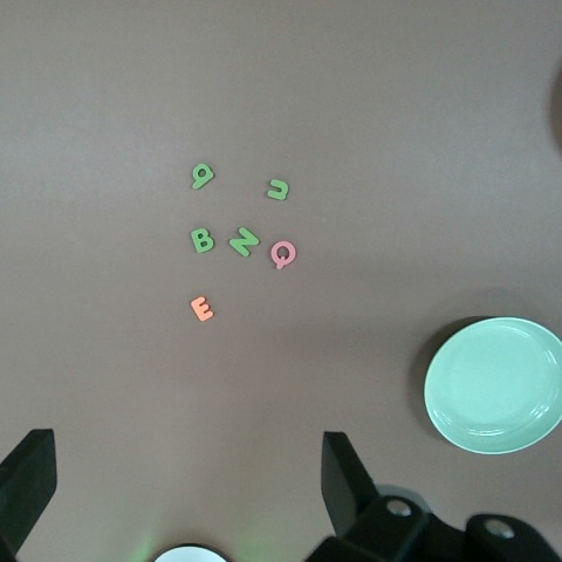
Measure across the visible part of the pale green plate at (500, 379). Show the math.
Physical span ≈ 19.6 cm
Opposite edges: (499, 317), (499, 453)
Span in pixels = 453 − 317 = 136 px
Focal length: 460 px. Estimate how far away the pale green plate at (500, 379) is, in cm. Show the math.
Depth = focal length × physical span ÷ span in pixels = 460 × 19.6 ÷ 136 = 66.3 cm
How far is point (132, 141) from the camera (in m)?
0.610
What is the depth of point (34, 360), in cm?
67.4
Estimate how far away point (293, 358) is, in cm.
65.1
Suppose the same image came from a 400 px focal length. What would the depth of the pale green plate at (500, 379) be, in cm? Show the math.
Depth = focal length × physical span ÷ span in pixels = 400 × 19.6 ÷ 136 = 57.6 cm
